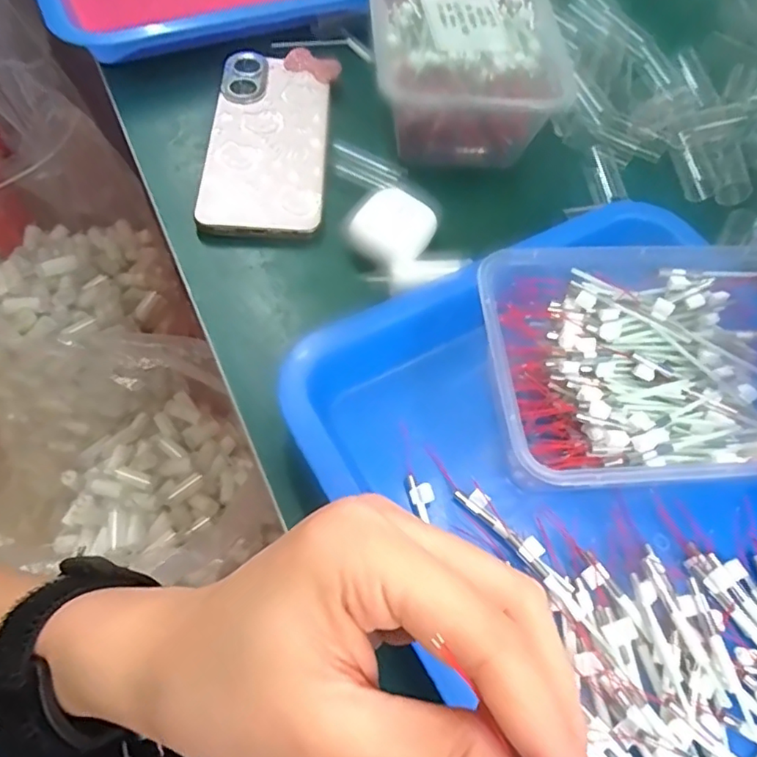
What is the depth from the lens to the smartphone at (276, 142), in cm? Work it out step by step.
Edge pixels: (293, 49), (271, 236)
Actual span across the view: about 12.5 cm
Apparent span = sqrt((293 - 271)^2 + (236 - 49)^2) = 188 px
Focal length: about 580 px
Distance from the camera = focal length * actual span / apparent span = 580 * 12.5 / 188 = 38.6 cm
